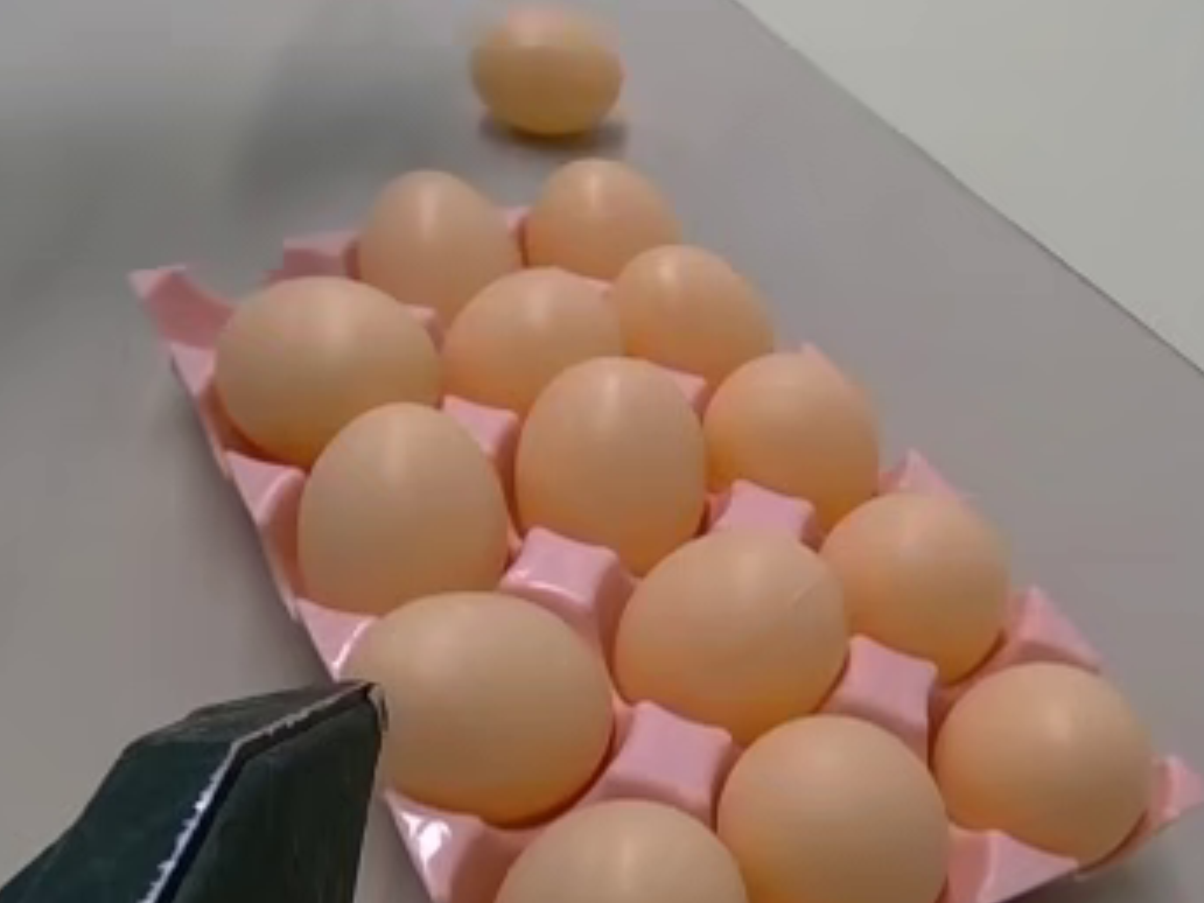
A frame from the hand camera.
The distance from the camera to the loose egg comes out to 43.2 cm.
The width of the loose egg is 4.9 cm.
Measured in 3D, the distance from the pale pink carton to the loose egg is 16.4 cm.
Looking through the camera, the pale pink carton is about 32.3 cm away.
